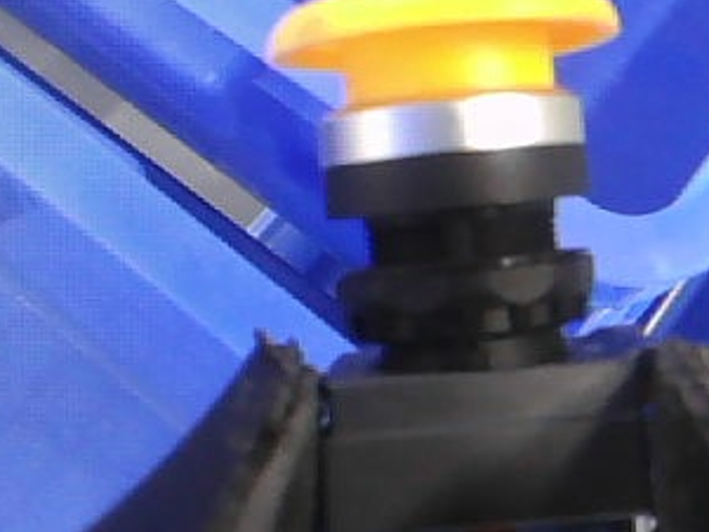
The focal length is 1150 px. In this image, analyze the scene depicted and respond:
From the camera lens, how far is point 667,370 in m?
0.098

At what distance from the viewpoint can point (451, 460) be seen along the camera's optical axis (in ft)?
0.334

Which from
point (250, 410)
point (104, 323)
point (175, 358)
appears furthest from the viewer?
point (104, 323)

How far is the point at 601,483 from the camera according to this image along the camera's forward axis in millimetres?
101

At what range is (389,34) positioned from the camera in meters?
0.105

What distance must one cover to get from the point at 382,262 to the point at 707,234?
13.8 cm

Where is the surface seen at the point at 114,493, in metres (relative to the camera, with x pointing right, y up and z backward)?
(-0.072, -0.068, -0.372)

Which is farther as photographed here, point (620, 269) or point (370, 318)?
point (620, 269)

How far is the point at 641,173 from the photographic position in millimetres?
411

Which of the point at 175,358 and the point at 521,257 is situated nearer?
the point at 521,257

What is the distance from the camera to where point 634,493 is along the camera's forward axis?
0.101 metres

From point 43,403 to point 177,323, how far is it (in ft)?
0.514

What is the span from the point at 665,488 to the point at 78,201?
15.4 centimetres

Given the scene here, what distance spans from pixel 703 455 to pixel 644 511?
0.044ft

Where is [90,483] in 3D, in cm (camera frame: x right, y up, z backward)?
(-7.9, -6.6, -37.3)

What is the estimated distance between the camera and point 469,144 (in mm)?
102

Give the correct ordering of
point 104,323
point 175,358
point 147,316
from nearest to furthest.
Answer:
point 147,316 → point 175,358 → point 104,323

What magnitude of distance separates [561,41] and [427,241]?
0.024 m

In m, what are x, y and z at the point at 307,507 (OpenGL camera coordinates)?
(-0.004, -0.020, -0.099)

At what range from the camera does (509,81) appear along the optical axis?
0.105m

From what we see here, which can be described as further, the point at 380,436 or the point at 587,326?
the point at 587,326

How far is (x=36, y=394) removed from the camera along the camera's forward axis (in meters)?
0.382
